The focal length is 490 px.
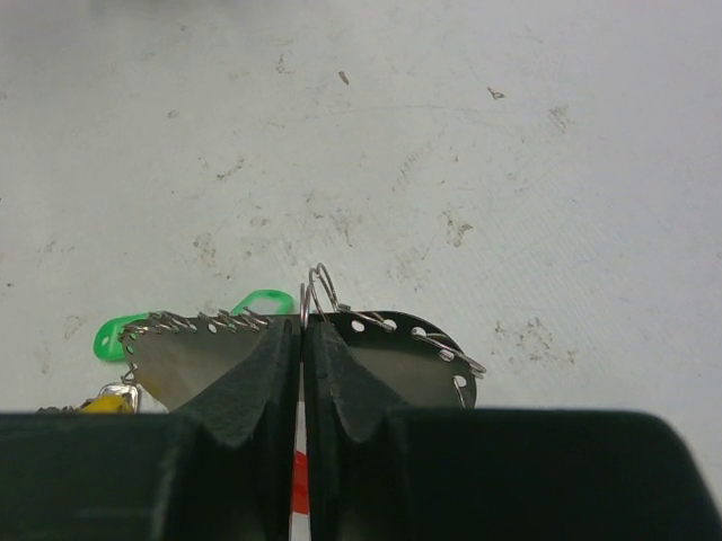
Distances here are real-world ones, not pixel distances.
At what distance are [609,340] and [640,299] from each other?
0.027 meters

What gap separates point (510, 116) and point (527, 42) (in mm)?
61

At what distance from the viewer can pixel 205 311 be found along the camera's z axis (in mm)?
244

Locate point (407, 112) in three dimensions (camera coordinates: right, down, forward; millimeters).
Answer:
(27, -94, 295)

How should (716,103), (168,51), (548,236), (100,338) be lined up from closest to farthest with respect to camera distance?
(100,338) → (548,236) → (716,103) → (168,51)

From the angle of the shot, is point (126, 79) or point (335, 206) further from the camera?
point (126, 79)

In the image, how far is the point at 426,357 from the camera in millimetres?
154

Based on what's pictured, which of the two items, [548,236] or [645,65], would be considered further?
[645,65]

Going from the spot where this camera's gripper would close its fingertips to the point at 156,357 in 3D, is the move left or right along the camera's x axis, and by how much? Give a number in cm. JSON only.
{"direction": "left", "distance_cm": 5.5}

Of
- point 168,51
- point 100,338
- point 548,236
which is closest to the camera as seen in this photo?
point 100,338

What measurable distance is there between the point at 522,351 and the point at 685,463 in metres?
0.212

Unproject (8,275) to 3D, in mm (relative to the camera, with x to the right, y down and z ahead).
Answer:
(-196, 3, 253)

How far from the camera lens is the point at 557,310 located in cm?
24.5

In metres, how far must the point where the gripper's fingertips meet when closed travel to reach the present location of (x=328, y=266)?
0.108

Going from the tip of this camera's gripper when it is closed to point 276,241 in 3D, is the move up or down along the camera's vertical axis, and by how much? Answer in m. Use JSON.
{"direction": "up", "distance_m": 0.033}

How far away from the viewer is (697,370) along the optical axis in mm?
234

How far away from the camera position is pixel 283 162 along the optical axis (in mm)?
281

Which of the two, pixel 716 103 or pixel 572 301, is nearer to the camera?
pixel 572 301

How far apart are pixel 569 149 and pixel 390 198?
4.07 inches

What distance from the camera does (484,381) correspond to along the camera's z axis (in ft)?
0.759

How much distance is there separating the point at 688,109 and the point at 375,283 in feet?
0.678

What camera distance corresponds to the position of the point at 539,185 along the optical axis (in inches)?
10.78

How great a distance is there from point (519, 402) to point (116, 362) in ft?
0.634

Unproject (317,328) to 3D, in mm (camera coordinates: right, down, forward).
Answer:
(-12, 15, 128)

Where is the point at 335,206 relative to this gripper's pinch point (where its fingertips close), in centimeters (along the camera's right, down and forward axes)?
(0.4, -5.3, 12.1)

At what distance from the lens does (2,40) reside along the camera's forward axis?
326 mm

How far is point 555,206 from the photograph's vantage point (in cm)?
26.8
